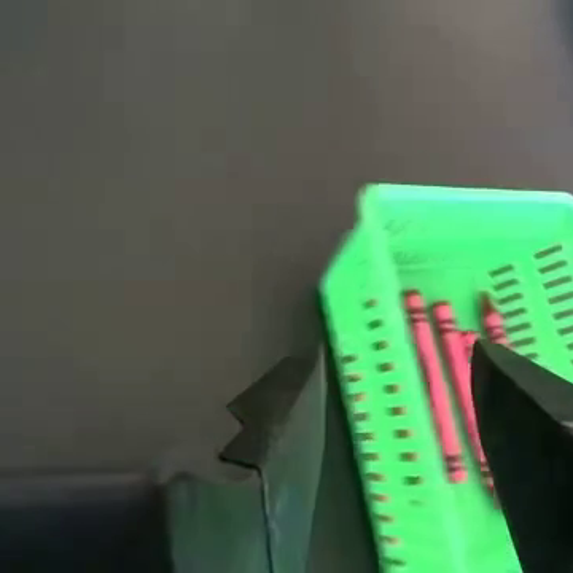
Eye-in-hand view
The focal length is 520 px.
Prompt: Which is in closer range of the fingertips, the red crayon at pixel column 492, row 319 or the pink-red crayon at pixel column 425, row 344?
Response: pink-red crayon

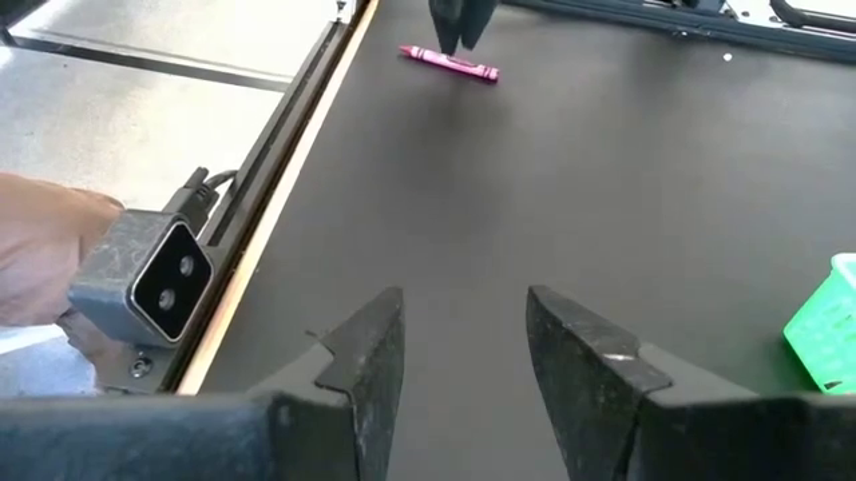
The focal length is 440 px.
Prompt: Which is in closer range of the fingertips, the pink-red crayon at pixel column 486, row 72 or the green bin at pixel column 821, row 326?
Response: green bin

